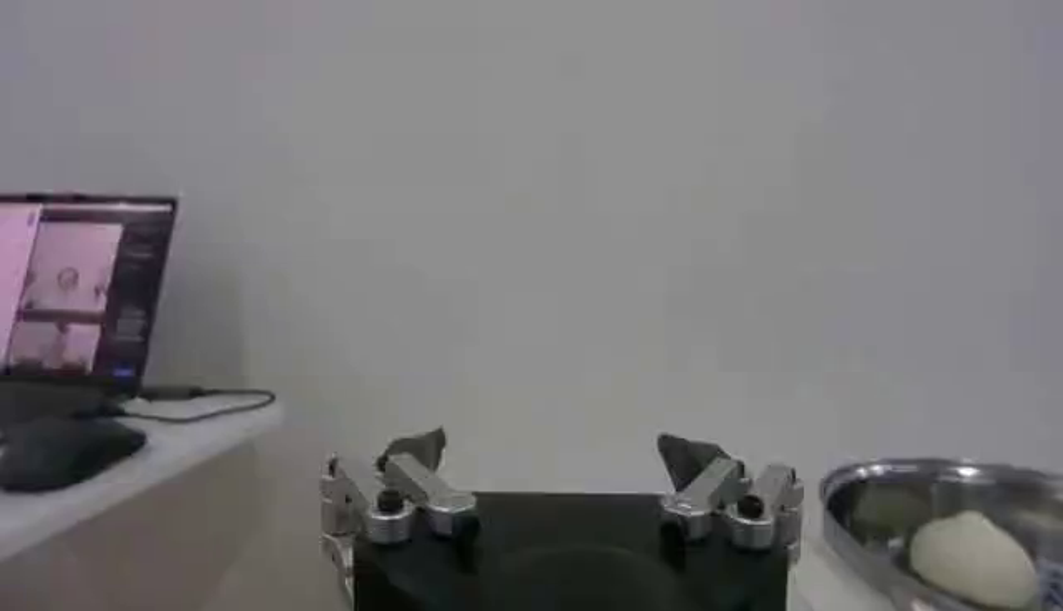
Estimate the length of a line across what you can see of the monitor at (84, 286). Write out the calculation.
Real span ≈ 24.9 cm
Edge pixels: (81, 384), (88, 197)
Span in the image = √((88 - 81)² + (384 - 197)²) = 187 px
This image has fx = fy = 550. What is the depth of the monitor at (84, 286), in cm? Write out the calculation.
Distance from the camera = focal length · real span / span in the image = 550 · 24.9 / 187 = 73.2 cm
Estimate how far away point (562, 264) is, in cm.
70.8
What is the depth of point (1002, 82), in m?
0.58
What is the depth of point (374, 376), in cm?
77.7
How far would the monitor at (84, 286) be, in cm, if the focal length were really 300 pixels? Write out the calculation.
Distance from the camera = focal length · real span / span in the image = 300 · 24.9 / 187 = 39.9 cm
